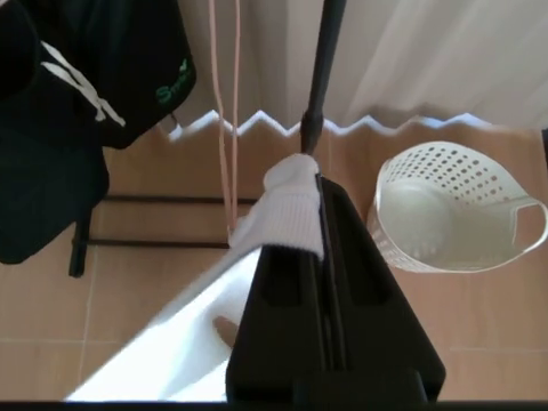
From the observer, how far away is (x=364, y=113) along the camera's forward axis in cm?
137.4

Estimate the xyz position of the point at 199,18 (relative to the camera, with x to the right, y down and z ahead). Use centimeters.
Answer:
(-17.8, -44.7, 89.4)

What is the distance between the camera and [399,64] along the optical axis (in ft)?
3.545

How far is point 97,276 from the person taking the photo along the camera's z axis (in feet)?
4.469

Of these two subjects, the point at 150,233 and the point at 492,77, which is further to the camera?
the point at 150,233

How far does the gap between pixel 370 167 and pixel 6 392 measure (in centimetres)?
150.2

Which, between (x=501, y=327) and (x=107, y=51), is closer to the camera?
(x=107, y=51)

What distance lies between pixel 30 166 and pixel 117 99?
17.4cm

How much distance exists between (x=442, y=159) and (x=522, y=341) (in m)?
0.737

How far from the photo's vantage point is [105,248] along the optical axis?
4.549 feet

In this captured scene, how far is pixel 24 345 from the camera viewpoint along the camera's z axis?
129.7 cm

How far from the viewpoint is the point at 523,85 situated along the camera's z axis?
3.707 feet

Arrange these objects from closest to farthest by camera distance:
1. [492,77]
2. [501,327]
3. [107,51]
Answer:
[107,51]
[492,77]
[501,327]

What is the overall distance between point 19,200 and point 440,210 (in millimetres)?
1274

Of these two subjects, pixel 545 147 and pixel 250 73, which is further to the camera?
pixel 545 147

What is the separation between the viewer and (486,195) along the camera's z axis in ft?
3.858

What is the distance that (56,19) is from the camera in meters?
0.494

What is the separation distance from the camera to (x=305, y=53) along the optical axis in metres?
1.047

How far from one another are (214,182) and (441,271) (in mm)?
850

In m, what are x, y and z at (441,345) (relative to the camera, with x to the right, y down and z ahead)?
(0.596, 0.497, 1.298)

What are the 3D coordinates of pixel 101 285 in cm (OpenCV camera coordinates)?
(-62.2, 29.1, 135.4)

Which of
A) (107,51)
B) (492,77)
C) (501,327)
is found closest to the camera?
(107,51)

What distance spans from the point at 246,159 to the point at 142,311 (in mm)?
673
